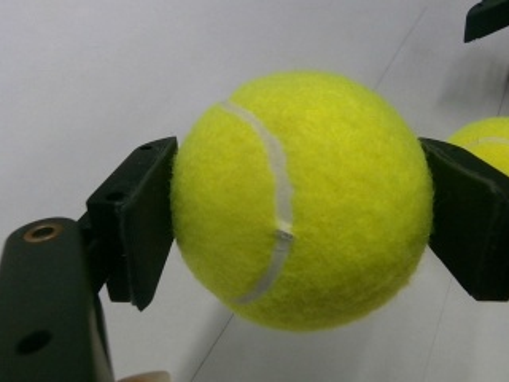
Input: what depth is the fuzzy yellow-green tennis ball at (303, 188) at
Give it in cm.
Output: It's roughly 7.3 cm from the lens.
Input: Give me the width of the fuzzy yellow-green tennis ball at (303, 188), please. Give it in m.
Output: The fuzzy yellow-green tennis ball at (303, 188): about 0.066 m.
